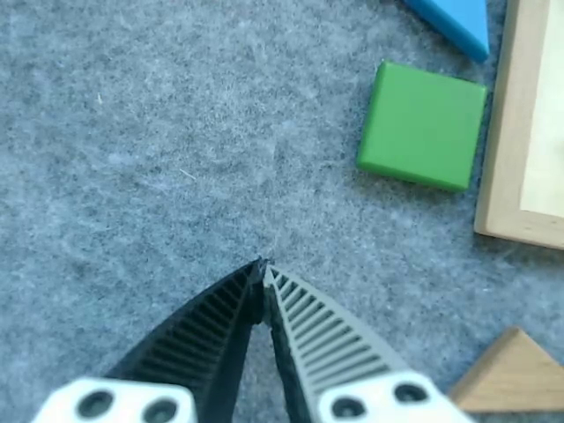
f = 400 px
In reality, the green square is 3.6 centimetres wide.
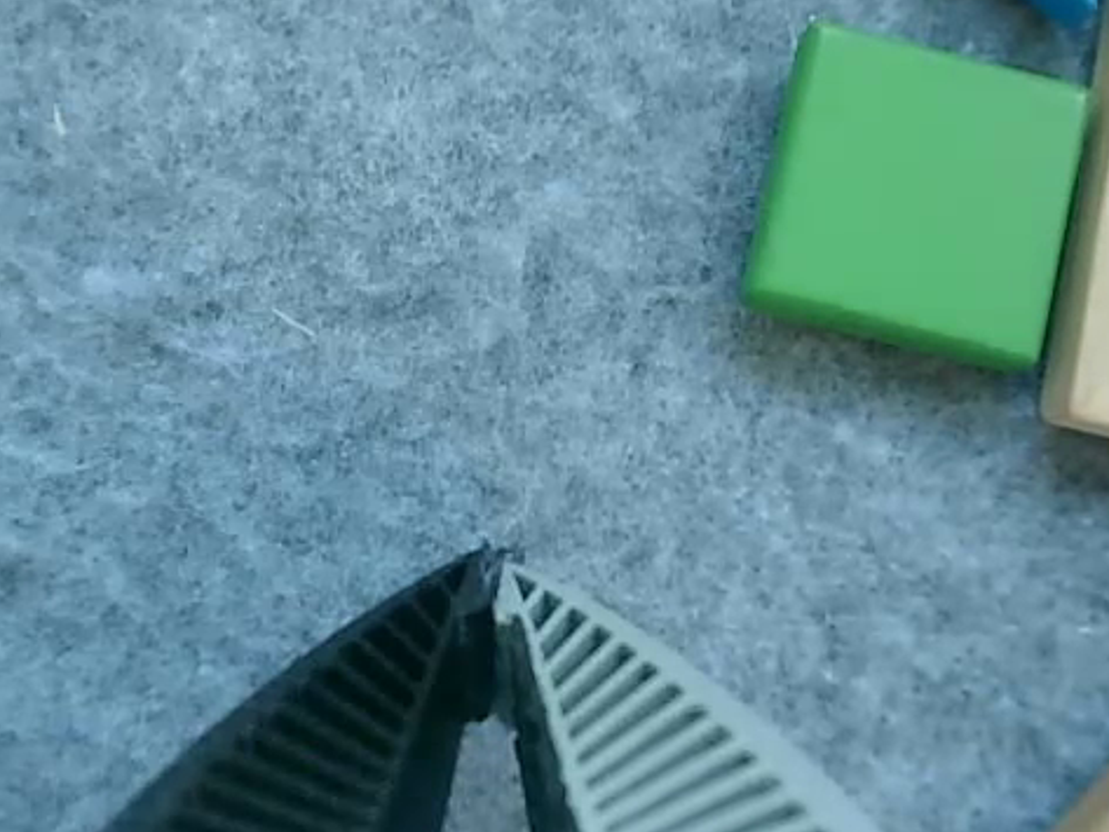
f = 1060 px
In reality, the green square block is 3.6 centimetres wide.
